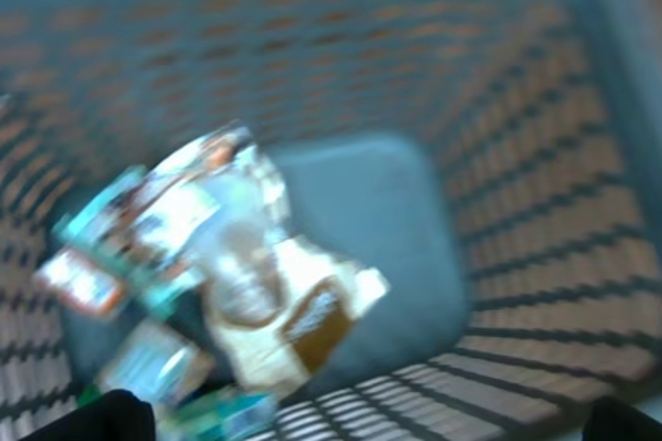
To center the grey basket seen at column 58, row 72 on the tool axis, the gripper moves 18.3 cm left and 3.5 cm up.
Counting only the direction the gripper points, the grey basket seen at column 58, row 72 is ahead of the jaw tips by 23.9 cm.
